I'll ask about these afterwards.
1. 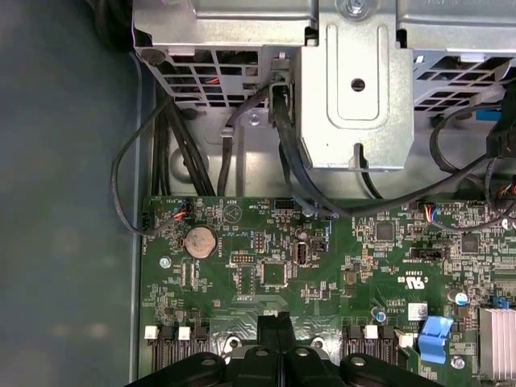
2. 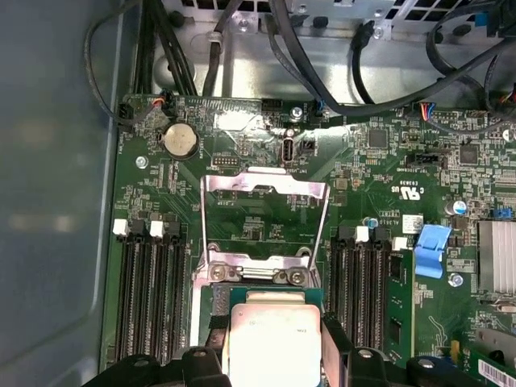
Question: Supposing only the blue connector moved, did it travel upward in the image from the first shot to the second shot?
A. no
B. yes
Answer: B

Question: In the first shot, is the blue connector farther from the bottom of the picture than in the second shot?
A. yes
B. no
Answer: B

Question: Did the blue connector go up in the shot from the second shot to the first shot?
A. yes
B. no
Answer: B

